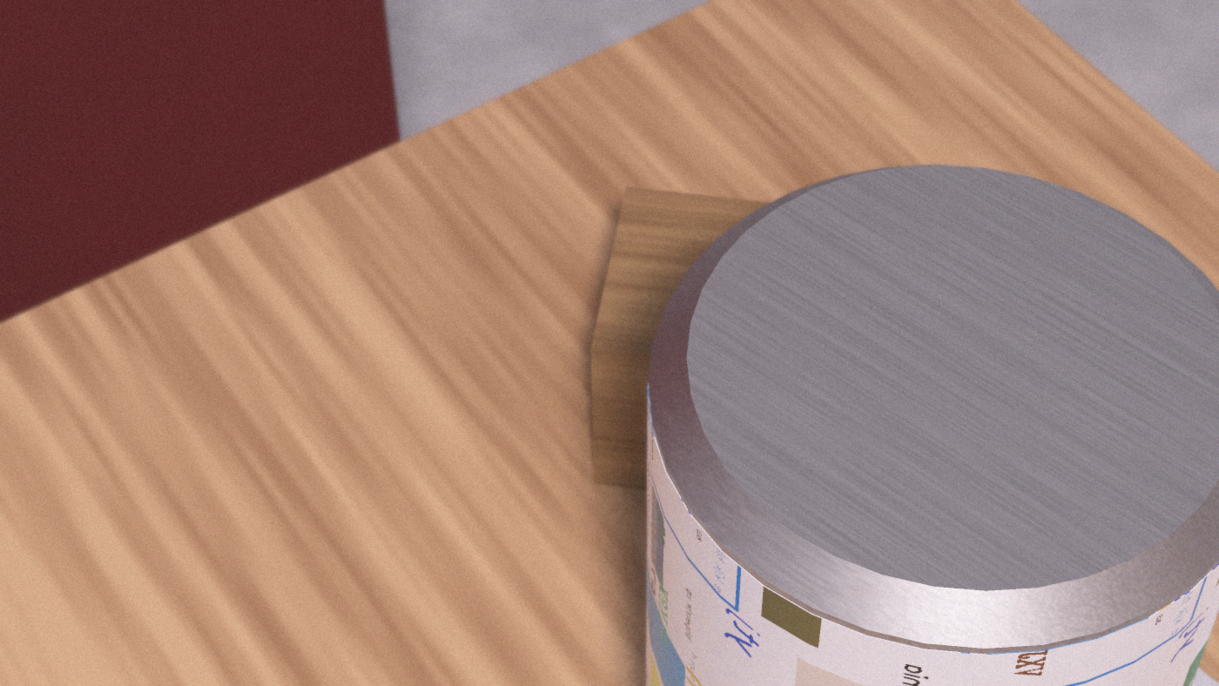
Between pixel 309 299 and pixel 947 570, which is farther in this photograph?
pixel 309 299

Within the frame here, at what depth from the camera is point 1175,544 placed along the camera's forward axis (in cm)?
21.9

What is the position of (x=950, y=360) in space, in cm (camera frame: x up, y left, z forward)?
(-0.2, -3.6, 23.4)

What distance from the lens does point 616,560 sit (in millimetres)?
365

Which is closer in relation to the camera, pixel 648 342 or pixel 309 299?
pixel 648 342

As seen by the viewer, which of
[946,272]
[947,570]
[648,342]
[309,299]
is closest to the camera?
[947,570]

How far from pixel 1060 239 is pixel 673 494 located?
0.053 metres

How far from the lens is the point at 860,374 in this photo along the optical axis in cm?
23.3

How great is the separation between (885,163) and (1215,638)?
116 millimetres

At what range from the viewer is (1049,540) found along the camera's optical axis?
219 millimetres

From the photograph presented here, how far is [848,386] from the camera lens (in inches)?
9.12

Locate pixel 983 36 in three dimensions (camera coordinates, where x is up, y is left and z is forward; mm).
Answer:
(62, -75, 446)

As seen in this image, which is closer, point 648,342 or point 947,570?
point 947,570

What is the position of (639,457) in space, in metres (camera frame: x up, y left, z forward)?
(-0.019, -0.005, 0.368)

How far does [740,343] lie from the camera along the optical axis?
9.28 inches

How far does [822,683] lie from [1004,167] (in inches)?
8.39

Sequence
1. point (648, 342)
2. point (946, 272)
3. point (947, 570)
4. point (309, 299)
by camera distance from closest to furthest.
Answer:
point (947, 570) → point (946, 272) → point (648, 342) → point (309, 299)

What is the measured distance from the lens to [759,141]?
42.8 cm

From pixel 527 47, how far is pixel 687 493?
4.003ft

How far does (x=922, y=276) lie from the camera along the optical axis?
24.1cm

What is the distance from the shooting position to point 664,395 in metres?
0.234

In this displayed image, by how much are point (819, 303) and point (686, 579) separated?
0.108ft

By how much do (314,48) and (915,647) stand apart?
2.057 feet
